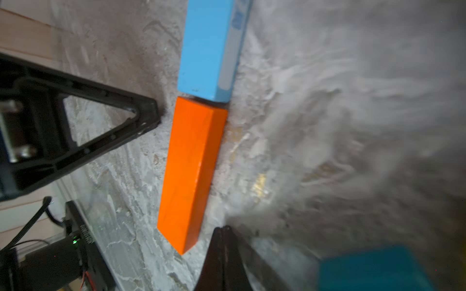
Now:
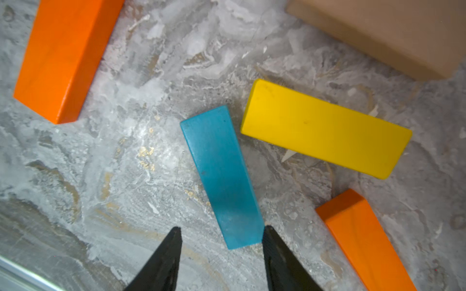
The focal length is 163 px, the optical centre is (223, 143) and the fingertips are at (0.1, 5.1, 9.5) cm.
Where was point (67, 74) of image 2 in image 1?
[185, 210]
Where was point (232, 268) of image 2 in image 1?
out of view
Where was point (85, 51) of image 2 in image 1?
[196, 188]
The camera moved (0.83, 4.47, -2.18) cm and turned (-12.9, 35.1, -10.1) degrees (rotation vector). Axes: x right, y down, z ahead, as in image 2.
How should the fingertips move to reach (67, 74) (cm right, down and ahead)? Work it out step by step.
In image 1: (185, 210)
Lens distortion: small, but non-square pixels can throw off triangulation
Estimated depth ≈ 9.1 cm
Right of the camera ≈ -8.7 cm
Down from the camera ≈ -3.6 cm
From the fingertips = (right, down, depth) - fingertips = (-8.7, -3.6, 9.1) - (0.1, 5.1, 9.5) = (-8.8, -8.7, -0.4) cm
If I closed now, would that point be between the fingertips? no
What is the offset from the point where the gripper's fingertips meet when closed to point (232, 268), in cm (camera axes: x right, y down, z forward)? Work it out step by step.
In image 1: out of view, so can't triangulate
Estimated depth ≈ 13.6 cm
Right of the camera ≈ 0.8 cm
Down from the camera ≈ 9.7 cm
From the fingertips = (right, down, depth) - fingertips = (0.8, 9.7, 13.6) - (0.1, 5.1, 9.5) = (0.7, 4.6, 4.1) cm
If I closed now, would that point be between the fingertips? no
